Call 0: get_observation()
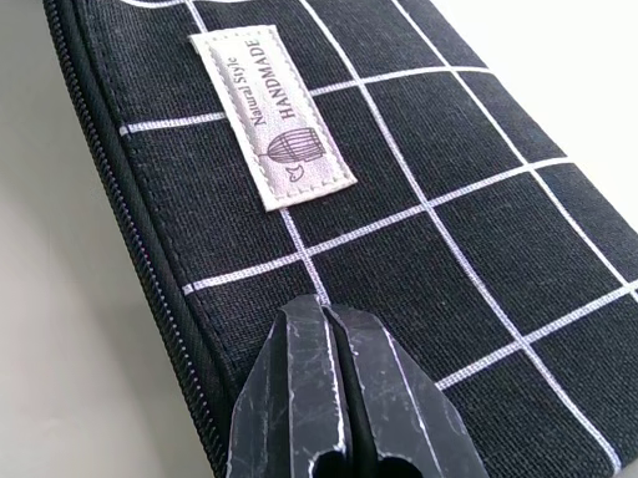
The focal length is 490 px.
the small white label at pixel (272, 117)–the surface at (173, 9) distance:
4.1 centimetres
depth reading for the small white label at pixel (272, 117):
12.3 centimetres
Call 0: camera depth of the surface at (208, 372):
8.9 centimetres
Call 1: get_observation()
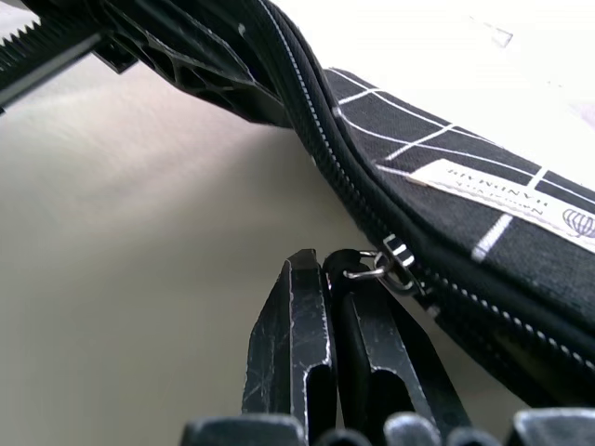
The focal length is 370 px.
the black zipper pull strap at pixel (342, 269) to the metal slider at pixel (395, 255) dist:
1.7 centimetres
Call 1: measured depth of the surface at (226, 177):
15.6 centimetres
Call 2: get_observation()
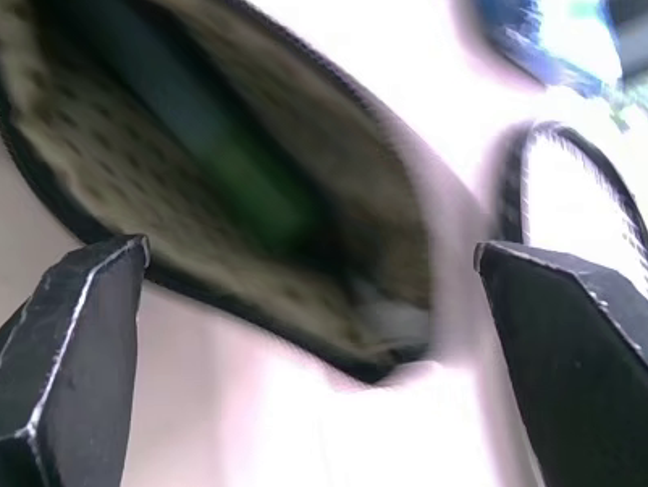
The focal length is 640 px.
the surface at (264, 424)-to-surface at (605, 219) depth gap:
23.6 centimetres
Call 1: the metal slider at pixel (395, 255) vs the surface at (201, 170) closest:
The metal slider at pixel (395, 255)
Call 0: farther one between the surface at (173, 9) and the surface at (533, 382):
The surface at (173, 9)
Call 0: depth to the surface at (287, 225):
11.0 centimetres
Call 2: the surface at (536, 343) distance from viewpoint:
8.9 centimetres
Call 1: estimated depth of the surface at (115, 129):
17.3 centimetres
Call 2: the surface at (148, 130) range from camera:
15.1 centimetres
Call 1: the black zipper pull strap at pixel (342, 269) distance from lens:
8.0 centimetres
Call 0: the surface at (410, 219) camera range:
12.1 centimetres
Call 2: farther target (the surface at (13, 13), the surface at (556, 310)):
The surface at (13, 13)
